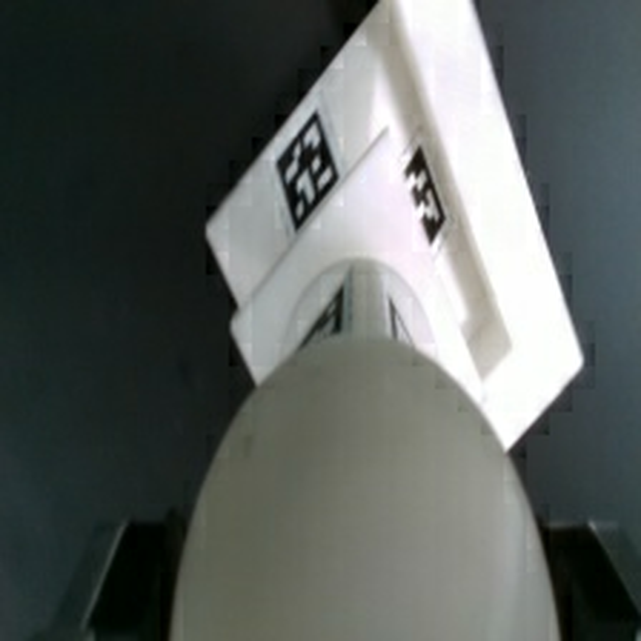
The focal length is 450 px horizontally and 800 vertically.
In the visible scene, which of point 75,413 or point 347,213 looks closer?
point 347,213

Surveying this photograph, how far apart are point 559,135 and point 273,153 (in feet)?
0.382

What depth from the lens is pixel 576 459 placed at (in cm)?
21.0

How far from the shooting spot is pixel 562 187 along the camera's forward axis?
0.189 m

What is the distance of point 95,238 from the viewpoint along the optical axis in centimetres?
19.5

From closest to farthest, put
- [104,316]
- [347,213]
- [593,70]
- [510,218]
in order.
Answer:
[347,213], [510,218], [593,70], [104,316]

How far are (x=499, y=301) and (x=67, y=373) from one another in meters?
0.186

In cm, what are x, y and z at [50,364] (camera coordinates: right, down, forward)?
(-12.4, 1.3, 20.5)

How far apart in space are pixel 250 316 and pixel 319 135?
56mm

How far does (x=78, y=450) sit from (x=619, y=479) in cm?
25.3

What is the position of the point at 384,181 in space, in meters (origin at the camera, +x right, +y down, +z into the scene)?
(0.017, -0.021, 0.127)

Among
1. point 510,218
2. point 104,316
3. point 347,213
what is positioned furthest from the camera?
point 104,316

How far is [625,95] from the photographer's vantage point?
0.599 ft

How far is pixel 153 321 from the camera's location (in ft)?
0.660

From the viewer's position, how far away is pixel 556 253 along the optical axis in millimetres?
194

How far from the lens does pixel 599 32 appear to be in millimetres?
178

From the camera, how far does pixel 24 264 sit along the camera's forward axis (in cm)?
19.7

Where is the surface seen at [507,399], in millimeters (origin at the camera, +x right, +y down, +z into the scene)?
(70, 18, 174)

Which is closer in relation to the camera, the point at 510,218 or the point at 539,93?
the point at 510,218

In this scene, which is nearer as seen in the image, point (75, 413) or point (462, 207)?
point (462, 207)

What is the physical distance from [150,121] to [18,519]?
131 mm

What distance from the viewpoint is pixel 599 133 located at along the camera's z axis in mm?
185

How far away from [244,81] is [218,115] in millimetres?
13
